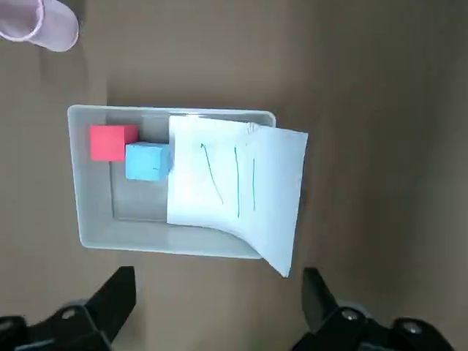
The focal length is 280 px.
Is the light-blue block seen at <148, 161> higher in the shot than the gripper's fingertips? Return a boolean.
True.
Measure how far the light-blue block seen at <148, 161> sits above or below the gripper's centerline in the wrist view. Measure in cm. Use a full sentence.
In the end effector's frame, the light-blue block seen at <148, 161>'s up/down displacement from the approach line is 3.8 centimeters up.
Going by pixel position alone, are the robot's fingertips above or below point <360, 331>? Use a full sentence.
The robot's fingertips appear above point <360, 331> in the camera image.
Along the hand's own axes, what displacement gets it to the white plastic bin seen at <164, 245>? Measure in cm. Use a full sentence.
In the end effector's own frame, reaching the white plastic bin seen at <164, 245> takes a move of 12.1 centimeters left, 10.8 centimeters down and 32.8 centimeters forward.
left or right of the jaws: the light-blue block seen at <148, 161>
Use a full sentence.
Compared with the jaws, the light-blue block seen at <148, 161> is off to the left.
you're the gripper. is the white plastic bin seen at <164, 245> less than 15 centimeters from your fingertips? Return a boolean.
false
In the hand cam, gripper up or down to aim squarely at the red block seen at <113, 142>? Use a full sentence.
Pointing the TCP at the red block seen at <113, 142> means moving it in the image up.
